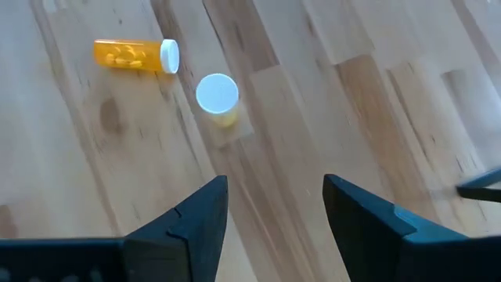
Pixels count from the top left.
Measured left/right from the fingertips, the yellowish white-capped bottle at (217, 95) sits 3 cm left.
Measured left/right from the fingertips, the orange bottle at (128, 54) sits 11 cm left.
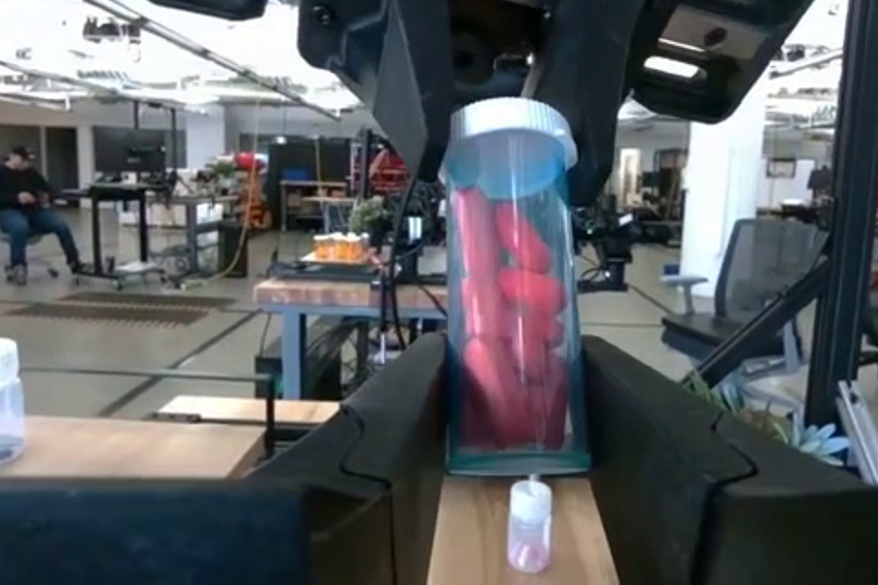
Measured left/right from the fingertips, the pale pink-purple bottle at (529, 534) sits 4 cm right.
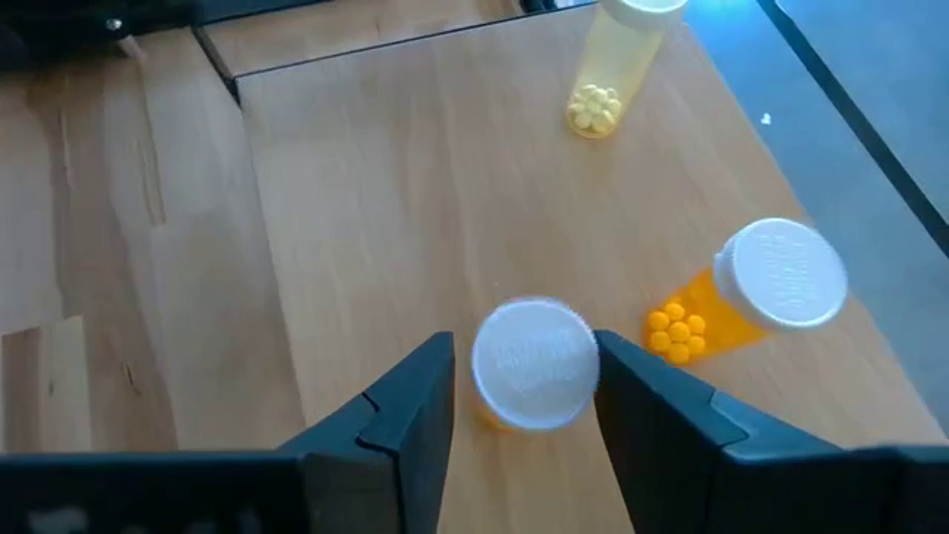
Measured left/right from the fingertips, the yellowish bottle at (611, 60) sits 3 cm right.
